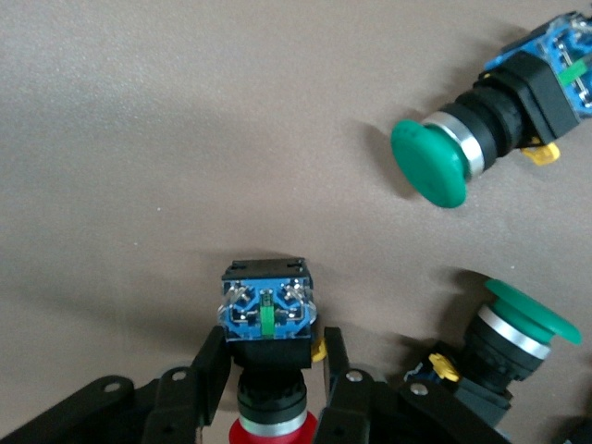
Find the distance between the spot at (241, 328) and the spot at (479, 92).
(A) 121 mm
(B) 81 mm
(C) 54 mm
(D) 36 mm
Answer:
A
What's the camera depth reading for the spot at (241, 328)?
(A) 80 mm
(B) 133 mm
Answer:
B
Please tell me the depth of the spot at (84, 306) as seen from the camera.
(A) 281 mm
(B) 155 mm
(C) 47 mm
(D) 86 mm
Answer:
B
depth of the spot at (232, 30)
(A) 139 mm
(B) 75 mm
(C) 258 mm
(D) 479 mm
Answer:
A
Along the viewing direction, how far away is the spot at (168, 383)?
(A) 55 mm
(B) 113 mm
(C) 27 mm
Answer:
B
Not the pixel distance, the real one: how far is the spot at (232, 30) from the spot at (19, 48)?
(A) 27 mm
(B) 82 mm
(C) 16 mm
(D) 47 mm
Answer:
B
